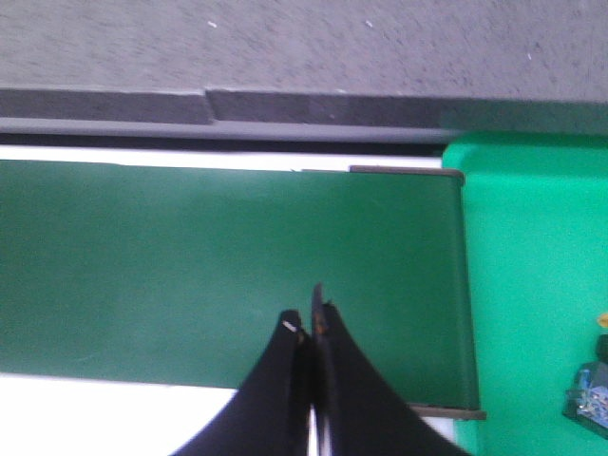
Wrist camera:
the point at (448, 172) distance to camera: 32 centimeters
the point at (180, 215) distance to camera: 32 centimeters
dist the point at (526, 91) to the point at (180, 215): 25 centimeters
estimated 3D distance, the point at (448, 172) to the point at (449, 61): 8 centimeters
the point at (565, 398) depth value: 33 centimeters
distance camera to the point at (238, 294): 30 centimeters
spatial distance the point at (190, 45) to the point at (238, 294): 19 centimeters
